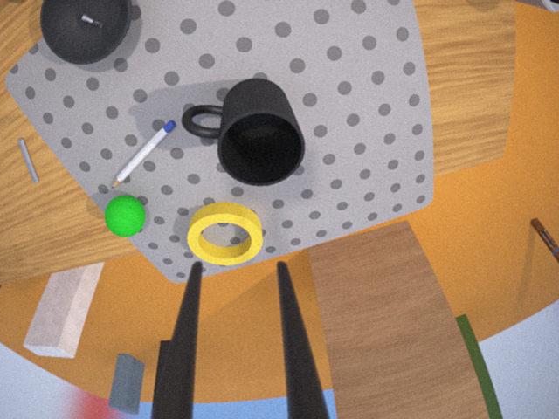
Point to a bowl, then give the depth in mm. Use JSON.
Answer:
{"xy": [82, 34], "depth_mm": 215}

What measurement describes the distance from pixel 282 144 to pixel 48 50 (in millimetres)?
288

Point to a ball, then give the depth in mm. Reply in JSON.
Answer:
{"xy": [124, 216], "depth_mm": 326}

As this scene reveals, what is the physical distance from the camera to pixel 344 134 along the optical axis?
343 mm

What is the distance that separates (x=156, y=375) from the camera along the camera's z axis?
196.3 centimetres

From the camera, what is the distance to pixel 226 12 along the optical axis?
237 mm

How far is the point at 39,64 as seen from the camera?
8.85 inches

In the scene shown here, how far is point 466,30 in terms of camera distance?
0.850ft

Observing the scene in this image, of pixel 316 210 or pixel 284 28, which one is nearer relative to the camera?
pixel 284 28

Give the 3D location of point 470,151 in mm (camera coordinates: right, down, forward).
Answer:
(291, -86, 376)

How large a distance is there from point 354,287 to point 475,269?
143.4cm

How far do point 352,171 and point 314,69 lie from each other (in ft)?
0.480

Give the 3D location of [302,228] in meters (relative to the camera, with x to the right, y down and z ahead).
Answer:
(0.035, 0.028, 0.439)

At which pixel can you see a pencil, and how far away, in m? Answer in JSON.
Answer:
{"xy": [145, 151], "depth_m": 0.315}

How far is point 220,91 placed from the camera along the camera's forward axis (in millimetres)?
291

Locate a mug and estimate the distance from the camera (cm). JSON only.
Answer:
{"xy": [253, 136], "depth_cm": 32.7}

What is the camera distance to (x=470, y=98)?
320 millimetres

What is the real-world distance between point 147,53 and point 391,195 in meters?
0.368

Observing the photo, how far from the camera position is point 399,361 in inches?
39.14

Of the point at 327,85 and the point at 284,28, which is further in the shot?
the point at 327,85

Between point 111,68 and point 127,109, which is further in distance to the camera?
point 127,109
